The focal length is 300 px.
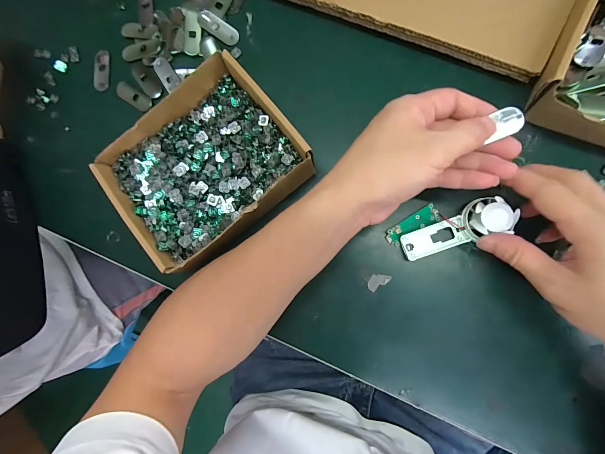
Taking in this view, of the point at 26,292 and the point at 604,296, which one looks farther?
the point at 26,292

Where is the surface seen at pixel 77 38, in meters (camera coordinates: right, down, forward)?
(-0.271, -0.228, 0.357)

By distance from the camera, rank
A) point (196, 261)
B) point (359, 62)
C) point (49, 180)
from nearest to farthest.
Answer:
point (196, 261) → point (359, 62) → point (49, 180)

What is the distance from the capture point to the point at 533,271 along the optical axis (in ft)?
0.694

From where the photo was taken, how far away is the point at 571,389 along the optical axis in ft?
0.817

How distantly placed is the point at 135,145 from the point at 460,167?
0.296 meters

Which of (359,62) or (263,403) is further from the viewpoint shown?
(263,403)

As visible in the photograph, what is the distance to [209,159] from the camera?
29.5cm

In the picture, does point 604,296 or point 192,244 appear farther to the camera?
point 192,244

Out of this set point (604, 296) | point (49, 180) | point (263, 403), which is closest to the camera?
point (604, 296)

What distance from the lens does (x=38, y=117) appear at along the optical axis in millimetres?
351

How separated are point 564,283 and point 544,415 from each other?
0.460 ft

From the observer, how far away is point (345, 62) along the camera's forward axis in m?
0.316

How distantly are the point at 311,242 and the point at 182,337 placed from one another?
0.125 meters

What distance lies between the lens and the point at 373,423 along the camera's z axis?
1.270 feet

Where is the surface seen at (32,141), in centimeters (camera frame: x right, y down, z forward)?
(-31.9, -10.2, 34.9)

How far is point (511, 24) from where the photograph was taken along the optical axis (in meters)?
0.284

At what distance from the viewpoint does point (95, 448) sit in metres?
0.185

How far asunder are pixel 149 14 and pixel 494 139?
0.386m

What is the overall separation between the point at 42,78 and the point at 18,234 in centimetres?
19.0

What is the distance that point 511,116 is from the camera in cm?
21.0

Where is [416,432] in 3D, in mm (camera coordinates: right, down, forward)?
(155, 278, 400)

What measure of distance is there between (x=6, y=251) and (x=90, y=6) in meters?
0.301
